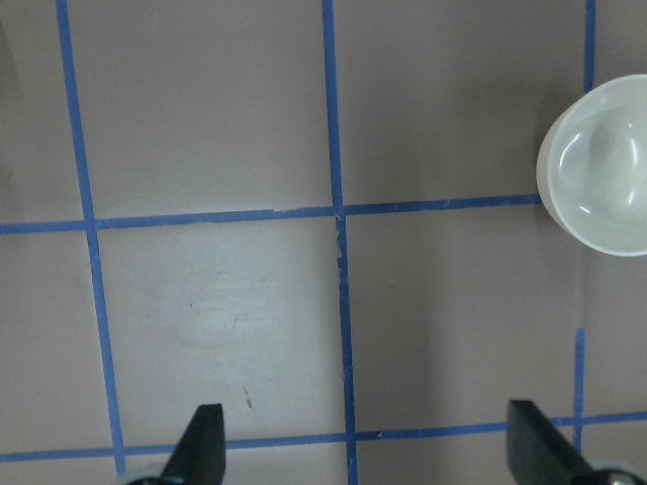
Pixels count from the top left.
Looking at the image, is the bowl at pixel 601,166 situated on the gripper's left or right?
right
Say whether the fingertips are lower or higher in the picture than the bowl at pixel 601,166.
lower
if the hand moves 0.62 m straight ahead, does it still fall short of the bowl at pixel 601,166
no
